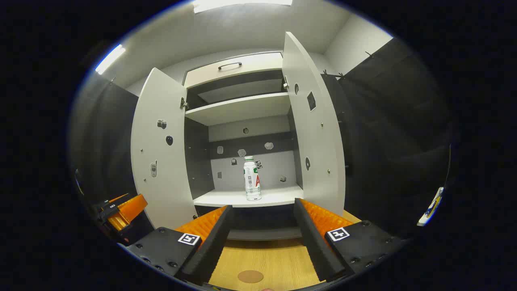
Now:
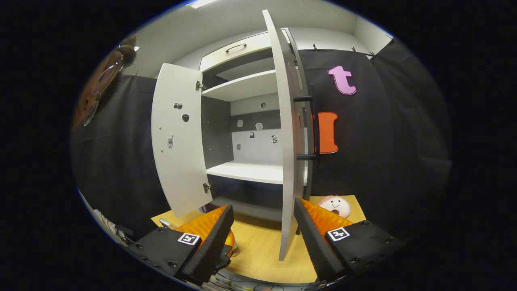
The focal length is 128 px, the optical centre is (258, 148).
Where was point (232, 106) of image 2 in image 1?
[210, 131]
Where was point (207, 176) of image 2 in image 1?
[195, 207]
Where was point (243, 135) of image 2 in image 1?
[224, 162]
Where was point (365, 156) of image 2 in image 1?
hidden
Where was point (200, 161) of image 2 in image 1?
[186, 191]
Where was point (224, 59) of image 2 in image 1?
[214, 77]
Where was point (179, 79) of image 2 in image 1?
[165, 91]
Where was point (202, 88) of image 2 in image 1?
[185, 107]
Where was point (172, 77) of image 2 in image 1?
[159, 88]
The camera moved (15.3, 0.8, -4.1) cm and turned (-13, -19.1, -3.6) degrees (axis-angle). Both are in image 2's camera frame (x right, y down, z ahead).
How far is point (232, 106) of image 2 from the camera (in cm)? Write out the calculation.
Same point in image 1: (210, 131)
Lens distortion: too large to triangulate
Depth by eye ≈ 83.8 cm
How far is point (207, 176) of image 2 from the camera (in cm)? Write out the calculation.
Same point in image 1: (195, 207)
Lens distortion: too large to triangulate
Depth by eye ≈ 67.4 cm
